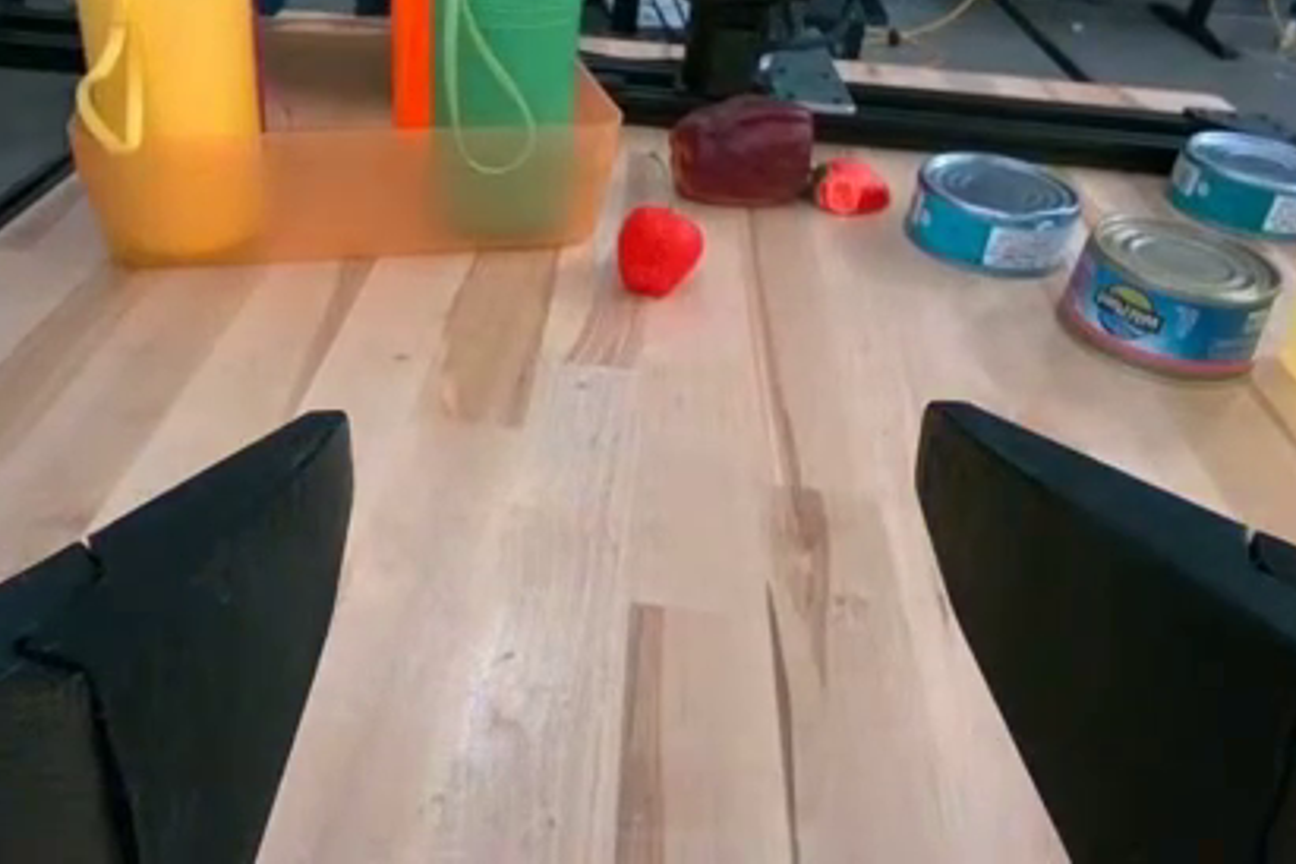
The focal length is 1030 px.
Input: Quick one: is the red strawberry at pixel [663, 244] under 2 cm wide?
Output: Nope
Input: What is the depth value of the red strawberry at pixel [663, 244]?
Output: Roughly 47.6 cm
